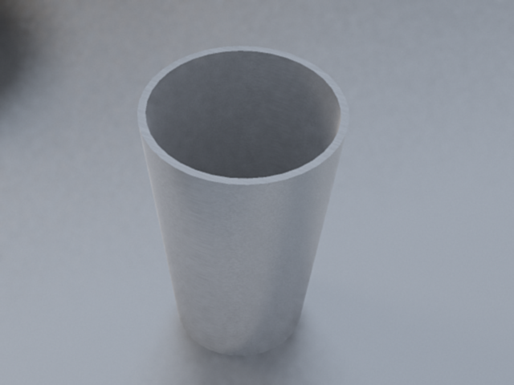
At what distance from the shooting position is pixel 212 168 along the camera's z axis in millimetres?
463

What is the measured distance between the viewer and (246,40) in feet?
2.036

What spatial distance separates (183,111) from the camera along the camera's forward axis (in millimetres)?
436

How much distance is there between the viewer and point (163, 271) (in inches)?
19.59

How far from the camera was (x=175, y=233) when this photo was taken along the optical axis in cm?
41.6

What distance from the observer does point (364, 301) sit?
19.21 inches

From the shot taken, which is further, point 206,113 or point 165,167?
point 206,113

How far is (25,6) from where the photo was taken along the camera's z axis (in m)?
0.639

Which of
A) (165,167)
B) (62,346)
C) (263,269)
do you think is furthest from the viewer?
(62,346)

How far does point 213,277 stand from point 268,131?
0.068 m

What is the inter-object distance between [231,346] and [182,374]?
0.024 metres

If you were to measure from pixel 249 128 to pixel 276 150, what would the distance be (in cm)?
1.5

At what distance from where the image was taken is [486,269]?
0.503 m

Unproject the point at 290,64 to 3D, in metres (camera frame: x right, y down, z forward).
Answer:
(0.013, -0.050, 0.428)

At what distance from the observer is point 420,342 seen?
1.551 ft

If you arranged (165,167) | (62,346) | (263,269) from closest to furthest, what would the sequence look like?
(165,167)
(263,269)
(62,346)

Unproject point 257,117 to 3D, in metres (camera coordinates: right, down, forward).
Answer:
(0.000, -0.031, 0.449)

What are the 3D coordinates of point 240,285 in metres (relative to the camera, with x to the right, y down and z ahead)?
(-0.006, 0.036, 0.424)

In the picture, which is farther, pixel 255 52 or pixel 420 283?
pixel 420 283

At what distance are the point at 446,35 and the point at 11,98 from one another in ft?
0.805

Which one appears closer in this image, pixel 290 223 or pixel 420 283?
pixel 290 223

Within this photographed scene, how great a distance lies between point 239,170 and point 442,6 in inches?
9.38

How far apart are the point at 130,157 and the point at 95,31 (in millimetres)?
107
